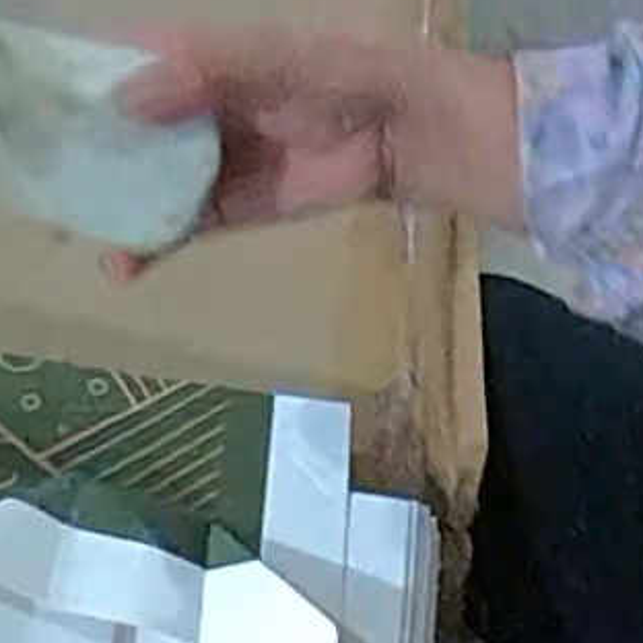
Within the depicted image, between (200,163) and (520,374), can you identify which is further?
(520,374)

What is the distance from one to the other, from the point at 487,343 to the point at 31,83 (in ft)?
0.961

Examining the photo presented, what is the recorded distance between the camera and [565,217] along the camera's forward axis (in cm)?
41.0

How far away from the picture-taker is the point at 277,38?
1.245 ft

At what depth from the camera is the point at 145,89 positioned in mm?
341

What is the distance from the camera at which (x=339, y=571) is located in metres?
0.441

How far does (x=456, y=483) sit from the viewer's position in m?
0.538

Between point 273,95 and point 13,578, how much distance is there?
7.18 inches

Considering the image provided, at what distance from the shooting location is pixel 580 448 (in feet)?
1.748

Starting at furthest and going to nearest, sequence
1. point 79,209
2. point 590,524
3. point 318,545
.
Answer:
point 590,524, point 318,545, point 79,209

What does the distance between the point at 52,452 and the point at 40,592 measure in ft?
0.255

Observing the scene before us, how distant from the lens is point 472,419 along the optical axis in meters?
0.547

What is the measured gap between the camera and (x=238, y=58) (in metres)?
0.359

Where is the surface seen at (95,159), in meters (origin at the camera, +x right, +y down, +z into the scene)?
(-0.068, -0.049, 0.341)

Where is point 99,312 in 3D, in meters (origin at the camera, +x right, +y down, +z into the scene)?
(-0.111, -0.005, 0.567)

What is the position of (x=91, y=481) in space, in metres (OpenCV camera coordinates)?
(-0.090, 0.063, 0.444)

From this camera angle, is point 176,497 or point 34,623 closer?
point 34,623

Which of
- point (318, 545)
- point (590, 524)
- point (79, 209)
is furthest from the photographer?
point (590, 524)

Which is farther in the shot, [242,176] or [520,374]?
[520,374]

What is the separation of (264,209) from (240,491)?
0.392ft

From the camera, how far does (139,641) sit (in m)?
0.399

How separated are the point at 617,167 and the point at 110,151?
17.5 cm

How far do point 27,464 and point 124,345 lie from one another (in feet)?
0.458
